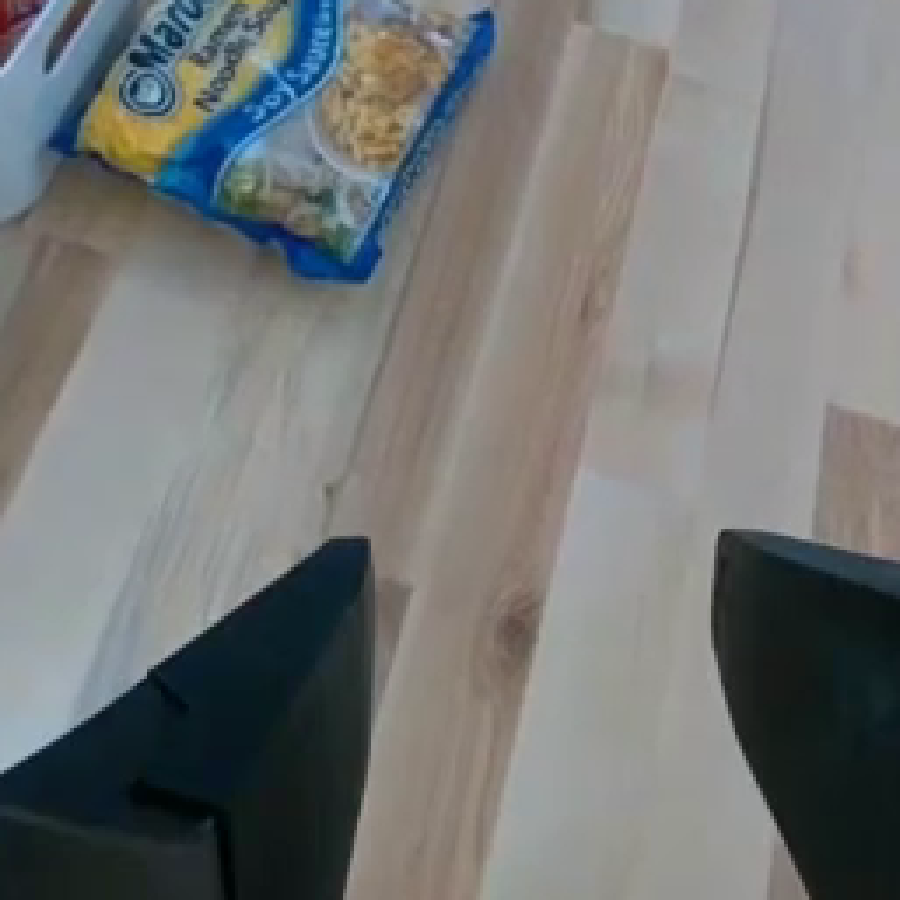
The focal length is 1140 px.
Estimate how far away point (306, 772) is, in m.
0.077
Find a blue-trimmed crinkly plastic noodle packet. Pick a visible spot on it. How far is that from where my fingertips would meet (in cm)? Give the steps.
Where the fingertips would meet: pixel (543, 591), depth ≈ 11.0 cm
Blue-trimmed crinkly plastic noodle packet: pixel (281, 89), depth ≈ 41.0 cm
Forward = object depth − fingertip depth = 41.0 − 11.0 = 30.0 cm
Right of the fingertips ≈ -6.7 cm
Down from the fingertips ≈ -12.9 cm
Total distance = √(forward² + right² + down²) = √(30.0² + (-6.7)² + (-12.9)²) = 33.3 cm
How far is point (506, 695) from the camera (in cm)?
35.9
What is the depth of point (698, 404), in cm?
41.9
